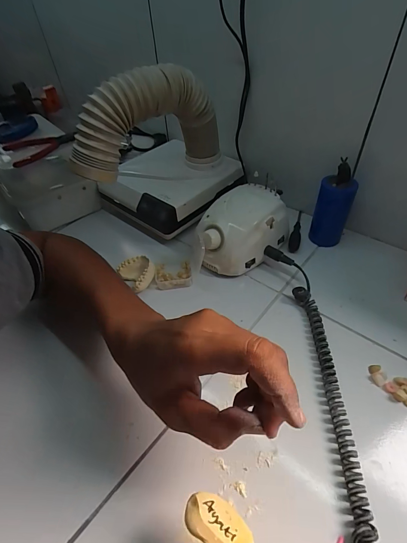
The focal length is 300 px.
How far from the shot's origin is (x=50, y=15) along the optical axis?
0.610 metres

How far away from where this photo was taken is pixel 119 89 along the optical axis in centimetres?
34.0

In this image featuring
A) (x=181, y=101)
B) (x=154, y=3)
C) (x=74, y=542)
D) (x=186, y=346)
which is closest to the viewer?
(x=186, y=346)

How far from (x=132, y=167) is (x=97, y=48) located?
30.2 centimetres

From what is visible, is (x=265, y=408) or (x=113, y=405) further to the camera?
(x=113, y=405)

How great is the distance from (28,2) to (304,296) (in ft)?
2.608

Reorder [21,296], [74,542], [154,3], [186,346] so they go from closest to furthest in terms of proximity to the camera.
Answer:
1. [186,346]
2. [74,542]
3. [21,296]
4. [154,3]

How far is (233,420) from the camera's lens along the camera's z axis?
0.198 meters

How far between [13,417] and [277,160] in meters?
0.647

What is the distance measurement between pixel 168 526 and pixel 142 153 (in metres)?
0.570

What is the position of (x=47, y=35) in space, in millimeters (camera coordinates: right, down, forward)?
(-342, -516, 650)

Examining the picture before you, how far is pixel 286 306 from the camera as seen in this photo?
1.336 feet

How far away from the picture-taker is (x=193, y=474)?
0.277 metres

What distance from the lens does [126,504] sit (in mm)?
265

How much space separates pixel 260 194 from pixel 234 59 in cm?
20.1

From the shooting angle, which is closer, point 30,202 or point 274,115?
point 30,202

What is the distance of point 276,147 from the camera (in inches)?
24.91

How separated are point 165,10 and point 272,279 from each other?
1.668 ft

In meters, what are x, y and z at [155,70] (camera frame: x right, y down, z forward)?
(-0.057, -0.241, 0.357)

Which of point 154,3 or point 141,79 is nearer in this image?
point 141,79

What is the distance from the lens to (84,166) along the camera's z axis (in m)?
0.362

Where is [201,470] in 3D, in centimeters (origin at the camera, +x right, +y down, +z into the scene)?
(-0.1, 18.7, 27.9)

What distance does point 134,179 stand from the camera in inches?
20.27
